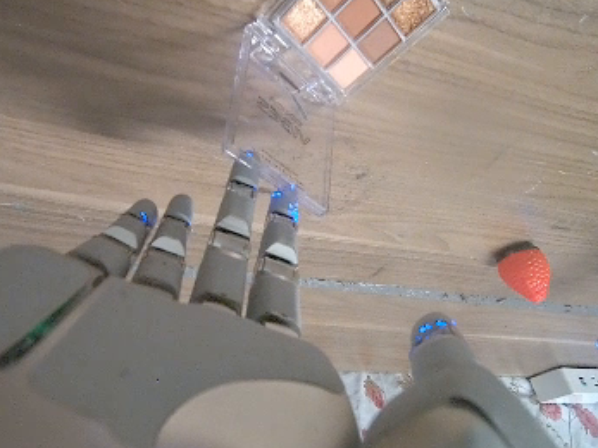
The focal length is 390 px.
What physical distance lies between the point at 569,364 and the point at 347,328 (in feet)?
1.712

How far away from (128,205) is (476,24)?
0.247 meters

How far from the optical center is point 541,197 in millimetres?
351

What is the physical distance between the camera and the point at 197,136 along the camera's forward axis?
9.47 inches

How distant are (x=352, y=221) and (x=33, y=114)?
0.807 feet

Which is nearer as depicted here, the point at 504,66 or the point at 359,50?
the point at 359,50

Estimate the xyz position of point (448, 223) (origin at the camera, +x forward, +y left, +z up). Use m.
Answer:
(0.362, -0.129, 0.001)

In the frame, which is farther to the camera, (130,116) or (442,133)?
(442,133)

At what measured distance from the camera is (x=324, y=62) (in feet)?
0.685

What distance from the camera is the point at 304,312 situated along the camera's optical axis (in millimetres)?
467

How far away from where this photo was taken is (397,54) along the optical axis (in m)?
0.213

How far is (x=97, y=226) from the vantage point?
29.3cm

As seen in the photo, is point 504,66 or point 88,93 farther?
point 504,66

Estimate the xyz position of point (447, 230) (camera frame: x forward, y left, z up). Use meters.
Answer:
(0.371, -0.131, -0.005)

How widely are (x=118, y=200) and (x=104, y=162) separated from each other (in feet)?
0.121

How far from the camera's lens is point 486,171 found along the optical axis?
0.314 m

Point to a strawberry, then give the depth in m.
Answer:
(524,271), 0.394 m

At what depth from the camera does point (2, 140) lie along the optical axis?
0.217 metres
